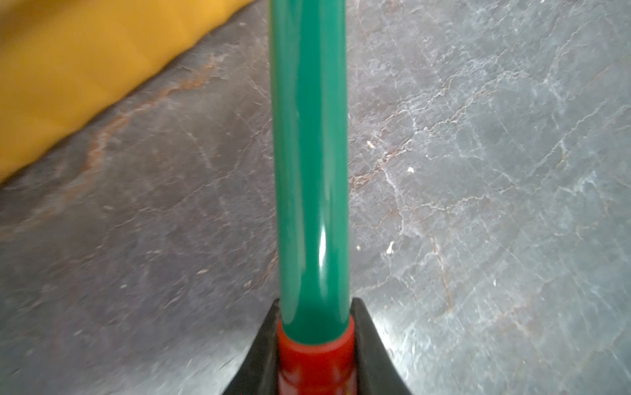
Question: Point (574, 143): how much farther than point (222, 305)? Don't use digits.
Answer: Five centimetres.

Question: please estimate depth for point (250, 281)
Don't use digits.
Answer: Twelve centimetres.

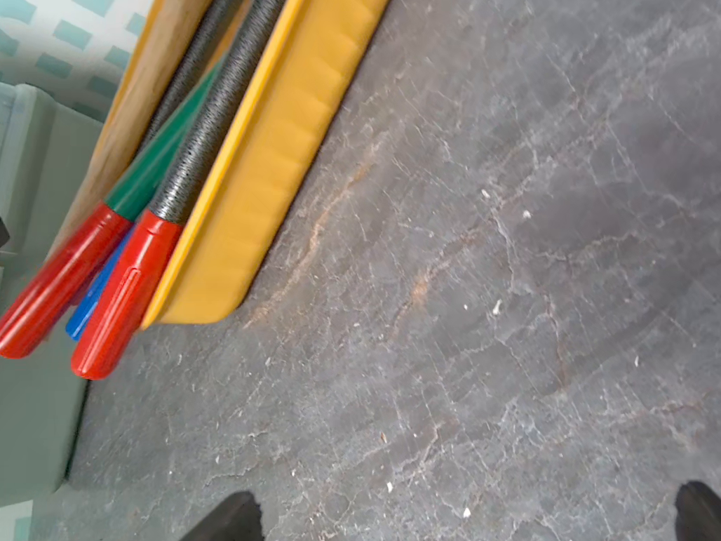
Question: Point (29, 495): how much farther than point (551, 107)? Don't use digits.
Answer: Thirty-seven centimetres.

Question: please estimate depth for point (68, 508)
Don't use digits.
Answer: Sixty-one centimetres.

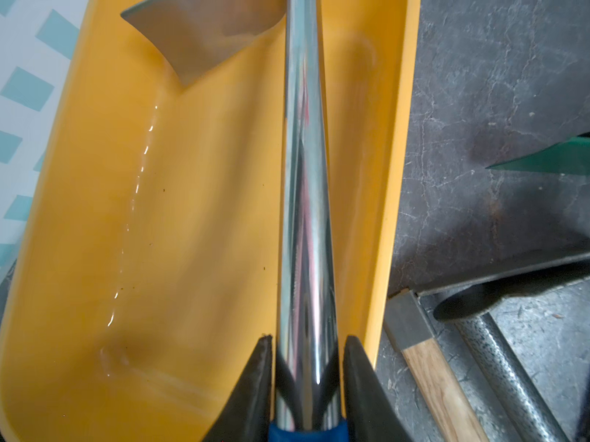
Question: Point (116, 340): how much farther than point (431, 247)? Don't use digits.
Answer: Four centimetres.

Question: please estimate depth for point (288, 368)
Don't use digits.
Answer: Eight centimetres.

